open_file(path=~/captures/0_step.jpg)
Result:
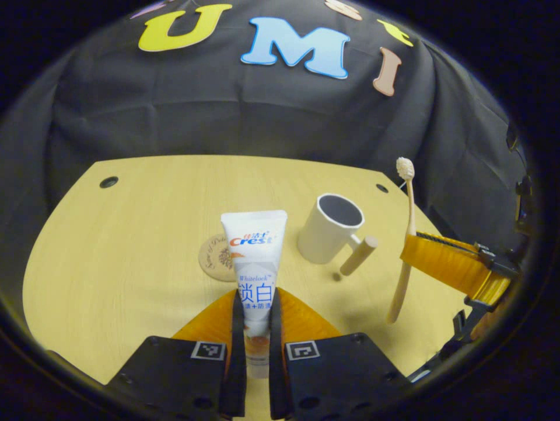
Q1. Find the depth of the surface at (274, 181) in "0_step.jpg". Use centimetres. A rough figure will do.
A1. 57 centimeters.

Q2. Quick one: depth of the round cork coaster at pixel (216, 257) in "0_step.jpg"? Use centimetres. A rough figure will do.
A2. 29 centimeters.

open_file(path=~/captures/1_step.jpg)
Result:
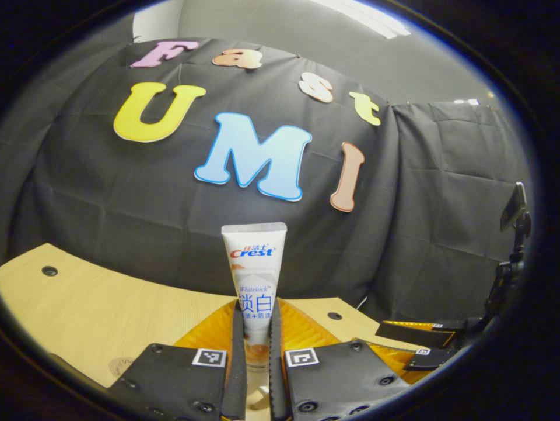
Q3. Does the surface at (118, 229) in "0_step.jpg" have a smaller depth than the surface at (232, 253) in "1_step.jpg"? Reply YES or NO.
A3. NO.

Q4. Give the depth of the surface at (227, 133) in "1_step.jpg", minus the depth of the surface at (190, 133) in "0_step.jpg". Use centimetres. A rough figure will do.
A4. 9 centimeters.

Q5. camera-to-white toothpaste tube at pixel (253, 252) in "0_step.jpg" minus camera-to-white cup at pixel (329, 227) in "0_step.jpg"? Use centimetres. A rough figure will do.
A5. -18 centimeters.

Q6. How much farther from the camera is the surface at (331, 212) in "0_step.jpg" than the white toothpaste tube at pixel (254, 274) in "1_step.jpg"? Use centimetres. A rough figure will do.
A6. 27 centimeters.

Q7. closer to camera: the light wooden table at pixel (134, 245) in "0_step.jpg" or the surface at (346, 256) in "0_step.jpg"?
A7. The light wooden table at pixel (134, 245) in "0_step.jpg".

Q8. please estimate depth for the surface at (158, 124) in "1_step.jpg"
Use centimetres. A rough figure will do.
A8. 55 centimeters.

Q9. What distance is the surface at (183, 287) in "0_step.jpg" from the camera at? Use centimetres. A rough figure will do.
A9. 23 centimeters.

